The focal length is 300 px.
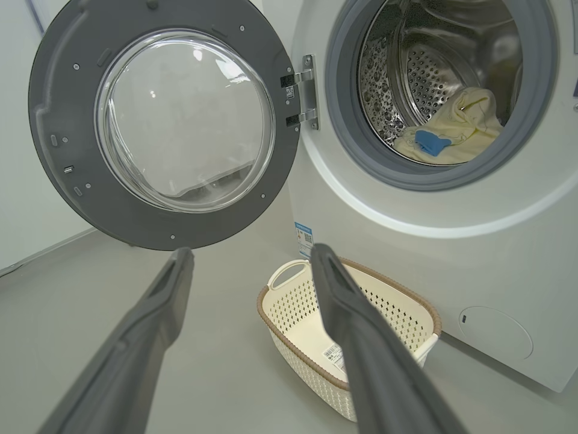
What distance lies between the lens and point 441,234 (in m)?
0.493

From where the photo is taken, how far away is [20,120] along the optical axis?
2.700 feet

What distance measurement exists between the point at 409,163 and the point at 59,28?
56.6 centimetres

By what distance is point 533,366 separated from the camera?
0.473 metres

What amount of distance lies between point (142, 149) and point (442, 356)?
622 mm

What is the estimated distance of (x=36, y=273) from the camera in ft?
3.121

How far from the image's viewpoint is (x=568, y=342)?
418 millimetres

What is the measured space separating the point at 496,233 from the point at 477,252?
4.5 centimetres

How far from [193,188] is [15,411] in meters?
0.598

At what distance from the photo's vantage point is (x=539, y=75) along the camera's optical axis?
0.329m

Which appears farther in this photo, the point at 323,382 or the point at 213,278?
the point at 213,278

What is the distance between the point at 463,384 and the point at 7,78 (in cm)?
135.4

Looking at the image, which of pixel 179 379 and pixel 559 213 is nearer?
pixel 559 213

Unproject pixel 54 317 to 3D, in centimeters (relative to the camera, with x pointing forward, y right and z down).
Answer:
(75.0, -65.5, 28.4)

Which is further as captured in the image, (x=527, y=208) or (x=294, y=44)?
(x=294, y=44)

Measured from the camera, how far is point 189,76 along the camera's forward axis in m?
0.407

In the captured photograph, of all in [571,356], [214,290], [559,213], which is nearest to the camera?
[559,213]

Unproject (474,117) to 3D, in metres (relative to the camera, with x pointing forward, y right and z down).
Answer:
(0.558, 0.324, -0.175)

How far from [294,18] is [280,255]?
59.2 centimetres

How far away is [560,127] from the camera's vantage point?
339 mm

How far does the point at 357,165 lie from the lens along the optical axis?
572 millimetres

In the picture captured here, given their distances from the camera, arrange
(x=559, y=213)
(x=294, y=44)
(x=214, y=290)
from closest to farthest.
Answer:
(x=559, y=213) → (x=294, y=44) → (x=214, y=290)

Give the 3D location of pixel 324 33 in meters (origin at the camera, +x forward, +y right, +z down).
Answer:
(0.488, 0.057, -0.299)
